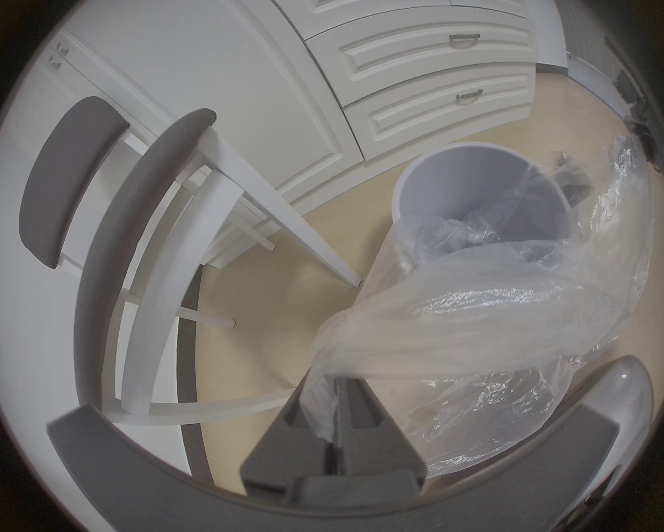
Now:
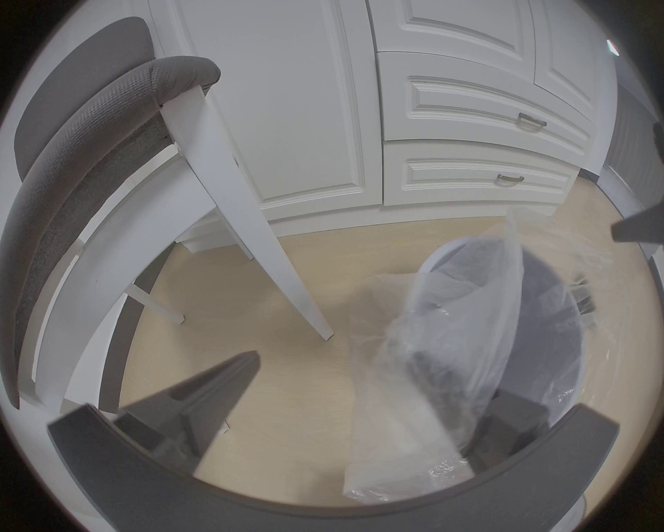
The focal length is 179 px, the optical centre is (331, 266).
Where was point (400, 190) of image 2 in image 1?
[375, 142]
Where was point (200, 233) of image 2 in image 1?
[221, 248]
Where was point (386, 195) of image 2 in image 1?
[364, 151]
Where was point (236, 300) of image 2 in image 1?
[273, 287]
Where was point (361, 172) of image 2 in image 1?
[335, 140]
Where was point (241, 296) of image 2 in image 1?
[276, 282]
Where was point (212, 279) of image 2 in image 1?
[247, 281]
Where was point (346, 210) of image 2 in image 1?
[336, 177]
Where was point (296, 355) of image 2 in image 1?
[337, 308]
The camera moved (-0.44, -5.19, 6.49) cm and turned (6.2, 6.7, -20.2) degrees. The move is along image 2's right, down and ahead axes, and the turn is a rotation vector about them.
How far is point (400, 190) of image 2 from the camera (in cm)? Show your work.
In image 1: (375, 142)
Lens distortion: too large to triangulate
Depth by eye ≈ 43.8 cm
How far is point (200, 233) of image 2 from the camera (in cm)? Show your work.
In image 1: (221, 248)
Lens distortion: too large to triangulate
Depth by eye ≈ 56.8 cm
